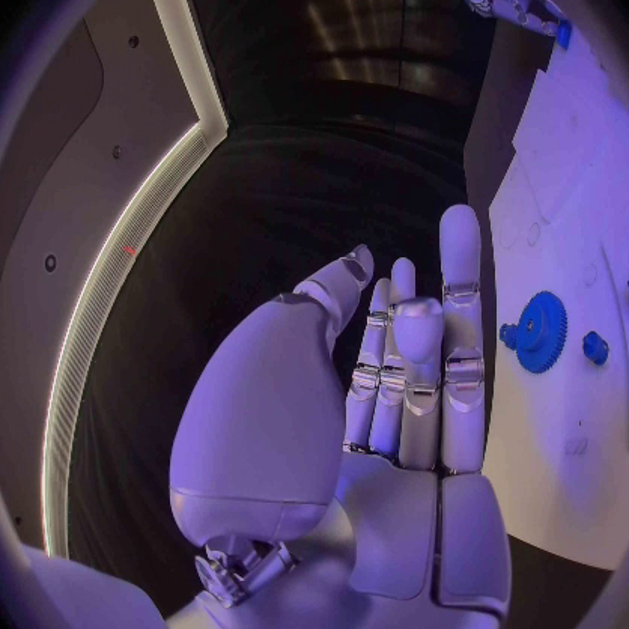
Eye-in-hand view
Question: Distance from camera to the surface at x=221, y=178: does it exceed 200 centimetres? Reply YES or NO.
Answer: NO.

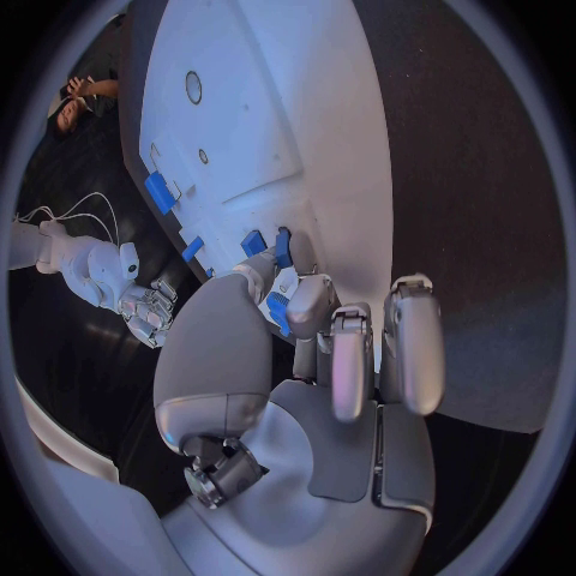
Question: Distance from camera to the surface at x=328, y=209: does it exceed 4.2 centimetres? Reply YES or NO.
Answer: YES.

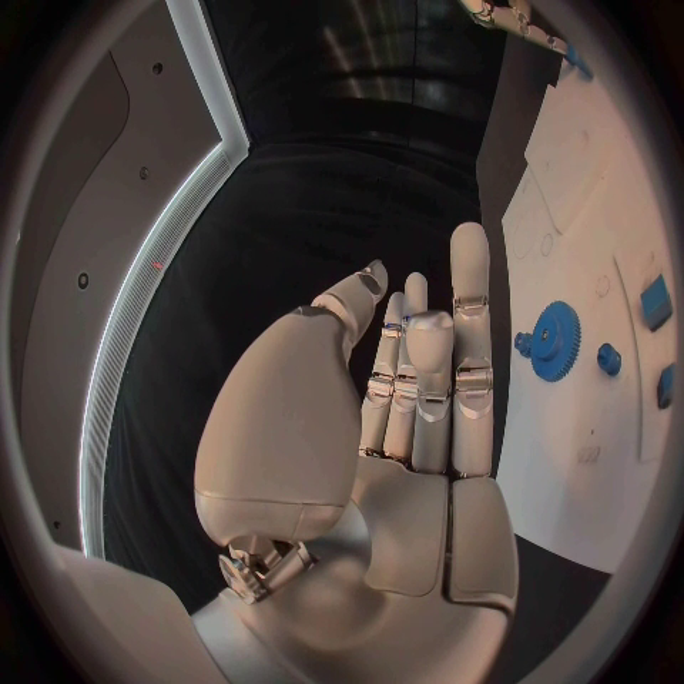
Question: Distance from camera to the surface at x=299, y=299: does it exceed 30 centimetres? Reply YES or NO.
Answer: YES.

